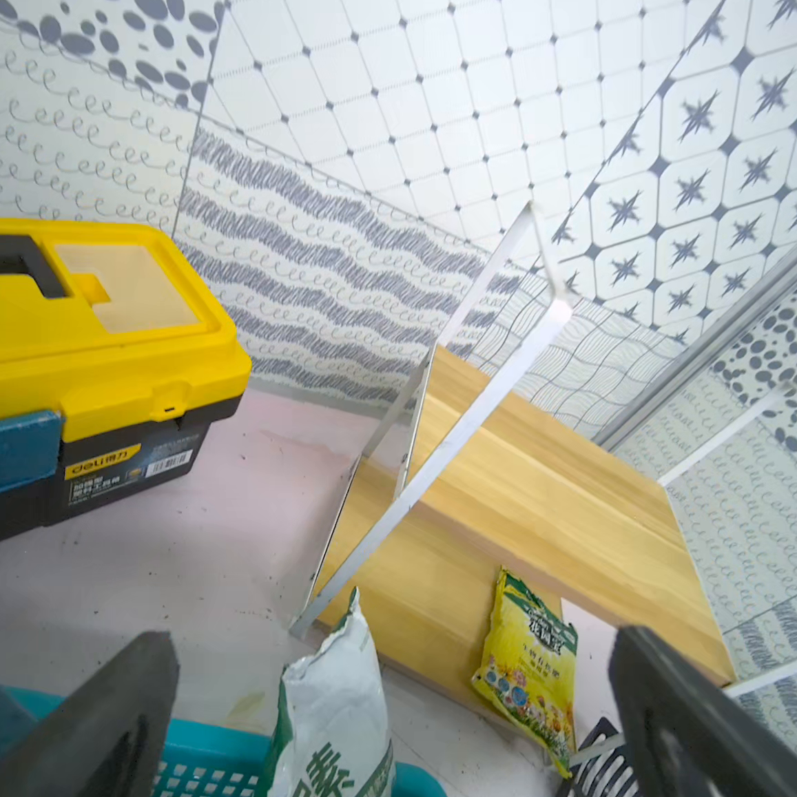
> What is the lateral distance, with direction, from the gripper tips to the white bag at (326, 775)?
Left by 32 mm
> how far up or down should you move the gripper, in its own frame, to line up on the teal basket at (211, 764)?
Down by 198 mm
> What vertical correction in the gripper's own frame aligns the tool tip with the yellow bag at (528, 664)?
Down by 336 mm
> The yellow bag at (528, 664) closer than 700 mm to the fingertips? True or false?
True
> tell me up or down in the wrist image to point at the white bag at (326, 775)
Down
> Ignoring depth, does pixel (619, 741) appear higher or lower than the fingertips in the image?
Lower
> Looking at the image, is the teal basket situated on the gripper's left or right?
Left
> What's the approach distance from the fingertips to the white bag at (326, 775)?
59 mm
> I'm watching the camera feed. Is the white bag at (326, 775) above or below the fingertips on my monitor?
Below
